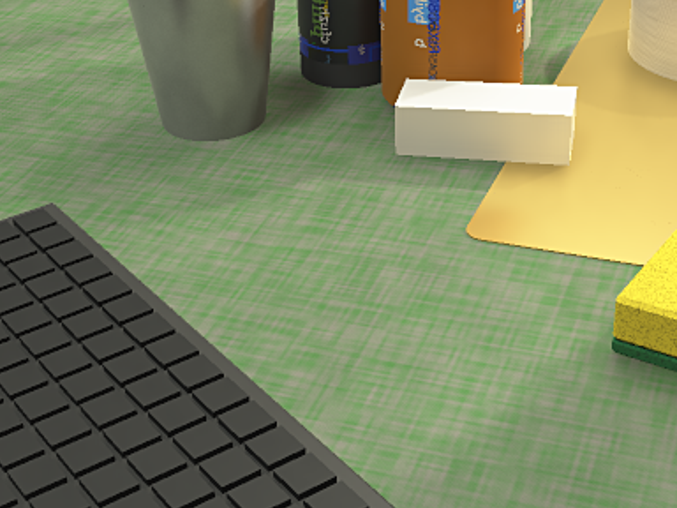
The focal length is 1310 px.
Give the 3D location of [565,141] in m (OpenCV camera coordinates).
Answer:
(0.114, -0.056, 0.669)

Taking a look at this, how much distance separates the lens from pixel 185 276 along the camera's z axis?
600 mm

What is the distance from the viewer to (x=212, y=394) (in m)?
0.495

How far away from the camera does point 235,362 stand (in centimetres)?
54.1

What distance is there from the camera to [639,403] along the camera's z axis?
509mm

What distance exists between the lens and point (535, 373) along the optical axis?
1.731 feet

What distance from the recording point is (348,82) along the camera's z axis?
0.768m

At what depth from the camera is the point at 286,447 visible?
18.37 inches

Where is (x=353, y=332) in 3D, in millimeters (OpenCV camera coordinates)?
(6, 33, 556)

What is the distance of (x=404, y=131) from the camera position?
0.685 meters

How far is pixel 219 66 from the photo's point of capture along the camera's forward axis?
0.690 m
